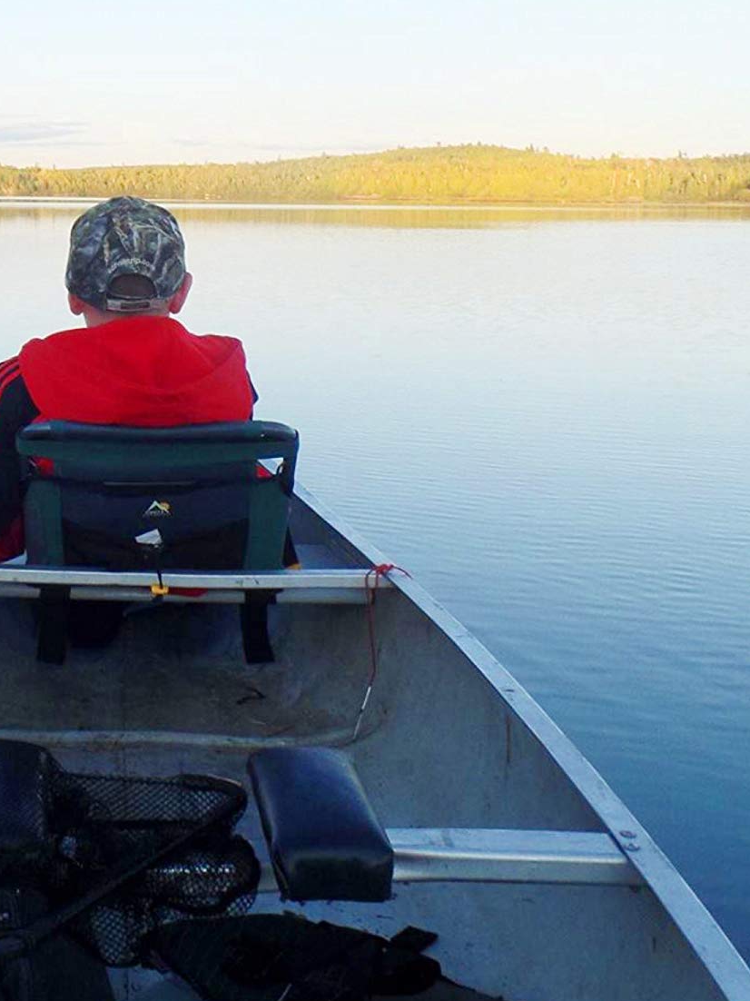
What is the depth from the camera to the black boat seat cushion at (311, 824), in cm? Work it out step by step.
Edges: (319, 747), (319, 901)
Real size parallel to the image plane: about 24.9 cm
Size in pixels = 901 - 747 = 154 px
Focal length: about 1350 px
Depth = focal length * real size / size in pixels = 1350 * 24.9 / 154 = 218.3 cm
